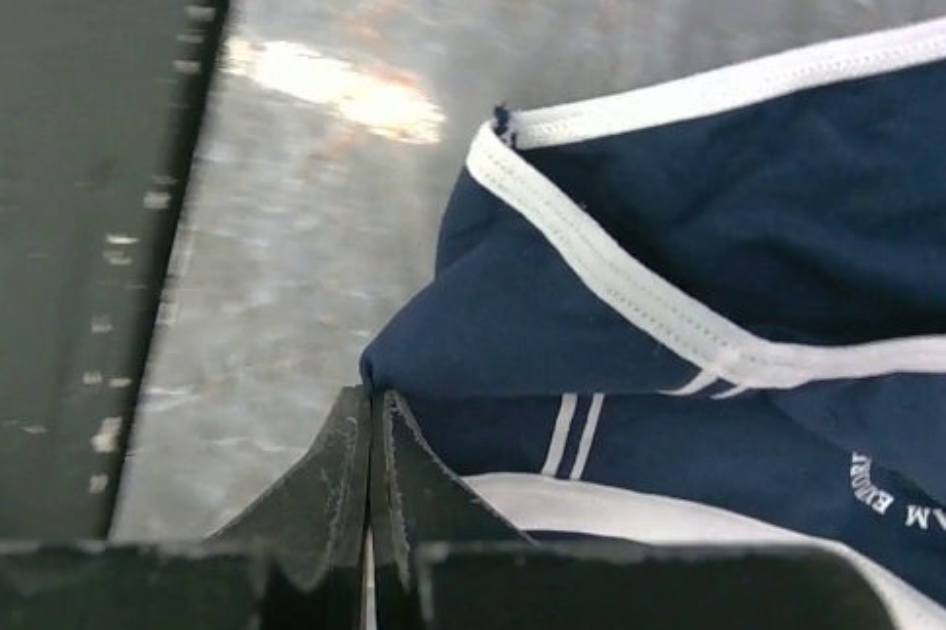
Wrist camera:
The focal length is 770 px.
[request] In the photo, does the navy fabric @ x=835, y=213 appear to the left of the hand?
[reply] no
